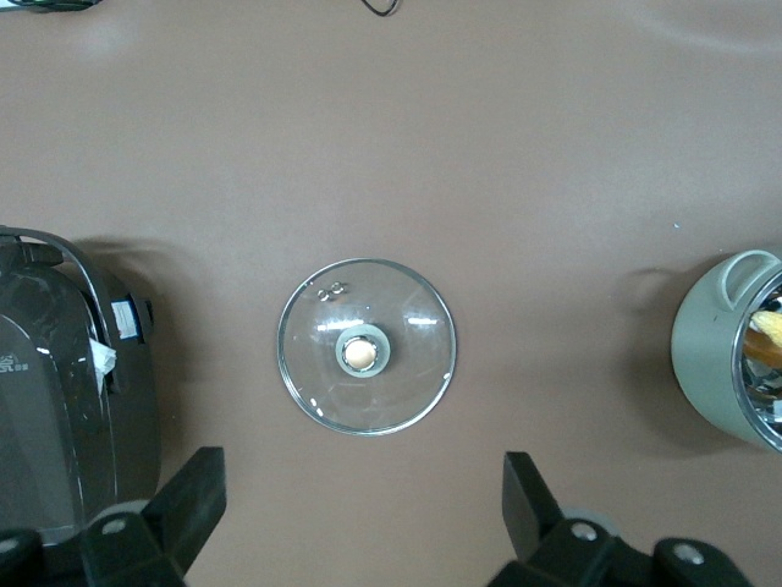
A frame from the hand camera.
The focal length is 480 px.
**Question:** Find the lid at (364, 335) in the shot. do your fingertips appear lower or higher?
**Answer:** lower

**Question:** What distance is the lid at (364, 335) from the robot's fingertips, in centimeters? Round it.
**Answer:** 44 cm

